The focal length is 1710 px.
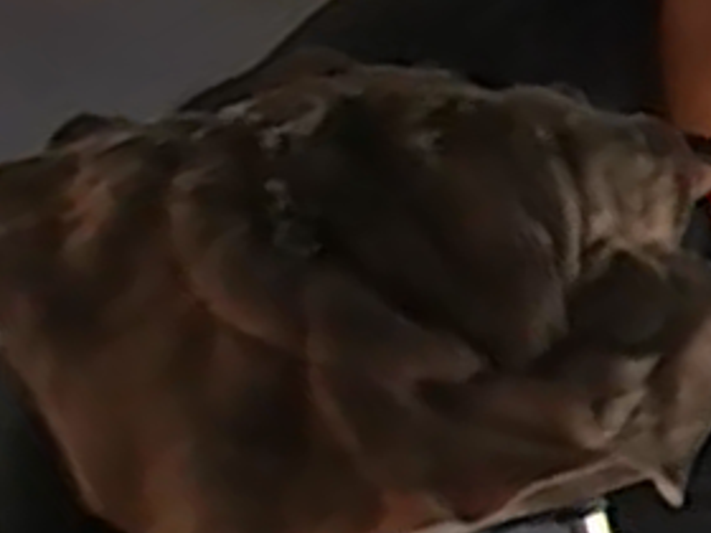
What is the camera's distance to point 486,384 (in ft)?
1.204

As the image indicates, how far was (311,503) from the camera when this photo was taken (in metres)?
0.345

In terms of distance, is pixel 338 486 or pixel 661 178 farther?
pixel 661 178

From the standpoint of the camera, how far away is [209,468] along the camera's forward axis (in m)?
0.354

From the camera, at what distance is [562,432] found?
1.193 ft

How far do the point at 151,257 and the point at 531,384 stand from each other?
0.087 meters

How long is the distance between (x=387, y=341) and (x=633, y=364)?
5.6 centimetres

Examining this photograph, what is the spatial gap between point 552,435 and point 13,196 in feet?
0.439

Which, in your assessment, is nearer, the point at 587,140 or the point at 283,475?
the point at 283,475

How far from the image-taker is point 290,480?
349 millimetres

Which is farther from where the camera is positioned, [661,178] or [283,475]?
[661,178]

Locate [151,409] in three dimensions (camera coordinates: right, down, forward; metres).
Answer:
(-0.042, 0.030, 0.361)

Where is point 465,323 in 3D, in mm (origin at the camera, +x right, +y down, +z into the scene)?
(24, 13, 379)

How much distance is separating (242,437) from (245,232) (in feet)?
0.162

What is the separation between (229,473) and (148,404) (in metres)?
0.024

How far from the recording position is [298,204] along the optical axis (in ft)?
1.248

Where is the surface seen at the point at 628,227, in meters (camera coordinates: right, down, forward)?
(0.064, -0.009, 0.397)

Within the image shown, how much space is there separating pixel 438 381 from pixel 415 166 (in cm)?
5.6

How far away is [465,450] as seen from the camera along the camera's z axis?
354 mm

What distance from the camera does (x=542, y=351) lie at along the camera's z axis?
377 mm

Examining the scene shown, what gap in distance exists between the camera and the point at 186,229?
0.382 meters
